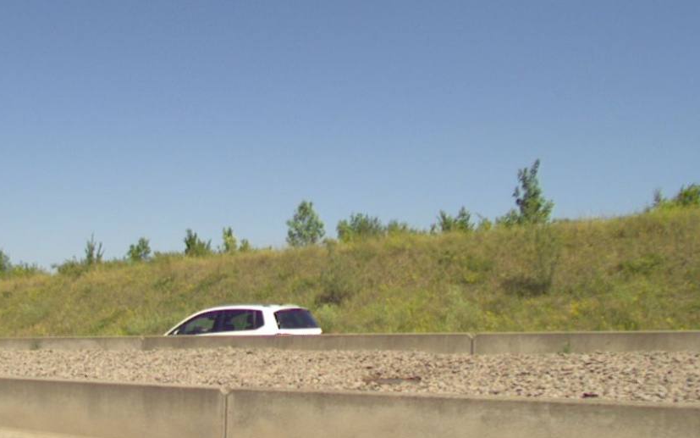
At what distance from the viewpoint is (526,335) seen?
10.8 metres

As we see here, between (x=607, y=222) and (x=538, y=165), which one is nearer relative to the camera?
(x=607, y=222)

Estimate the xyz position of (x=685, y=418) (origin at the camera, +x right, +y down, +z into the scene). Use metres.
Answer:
(2.20, 1.31, 5.98)

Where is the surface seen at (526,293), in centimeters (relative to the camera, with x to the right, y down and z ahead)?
(667, 288, 3442)

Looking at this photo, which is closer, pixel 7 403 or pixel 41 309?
pixel 7 403

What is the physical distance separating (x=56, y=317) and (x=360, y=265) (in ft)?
66.9

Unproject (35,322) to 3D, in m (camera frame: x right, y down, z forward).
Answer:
(-19.29, 6.00, 49.46)

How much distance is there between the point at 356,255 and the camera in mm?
42174

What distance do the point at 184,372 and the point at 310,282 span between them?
30.6m

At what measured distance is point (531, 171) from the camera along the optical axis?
44.0 meters

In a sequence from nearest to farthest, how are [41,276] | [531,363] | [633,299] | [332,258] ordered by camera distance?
1. [531,363]
2. [633,299]
3. [332,258]
4. [41,276]

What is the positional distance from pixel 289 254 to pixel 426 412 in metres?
38.3

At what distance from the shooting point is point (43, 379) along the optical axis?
1150cm

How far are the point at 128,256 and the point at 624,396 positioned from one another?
55.1 meters

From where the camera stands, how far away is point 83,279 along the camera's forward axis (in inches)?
2115

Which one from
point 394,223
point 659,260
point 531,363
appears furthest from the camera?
point 394,223

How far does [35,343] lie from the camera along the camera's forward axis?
15.6m

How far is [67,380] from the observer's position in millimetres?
11118

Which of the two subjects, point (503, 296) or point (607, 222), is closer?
point (503, 296)

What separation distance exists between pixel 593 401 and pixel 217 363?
5.46m

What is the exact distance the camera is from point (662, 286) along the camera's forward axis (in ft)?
105

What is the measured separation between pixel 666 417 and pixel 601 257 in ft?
97.8

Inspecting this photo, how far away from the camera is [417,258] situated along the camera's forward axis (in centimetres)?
3986
